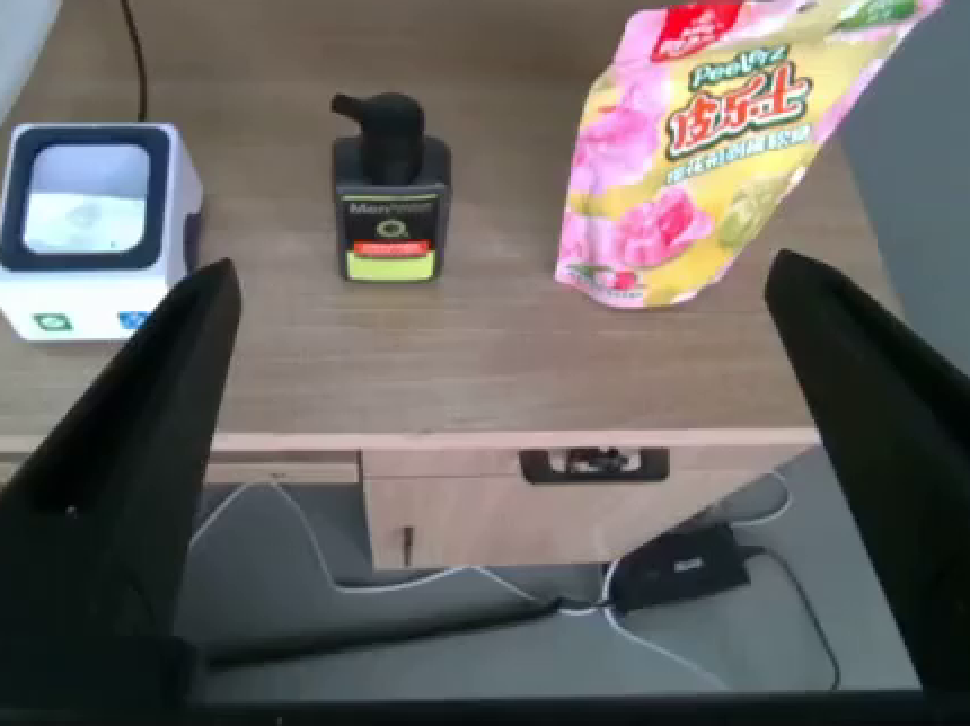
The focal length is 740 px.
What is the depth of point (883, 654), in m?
1.10
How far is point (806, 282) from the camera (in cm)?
11.5
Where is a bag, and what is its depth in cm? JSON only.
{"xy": [727, 91], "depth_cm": 38.9}
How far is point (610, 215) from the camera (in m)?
0.43
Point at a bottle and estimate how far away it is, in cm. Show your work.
Pixel: (391, 161)
Edge pixels: (334, 187), (450, 187)
Apparent size = 450 − 334 = 116 px
Actual size ≈ 6.2 cm
Depth = focal length × actual size ÷ apparent size = 740 × 6.2 ÷ 116 = 39.6 cm
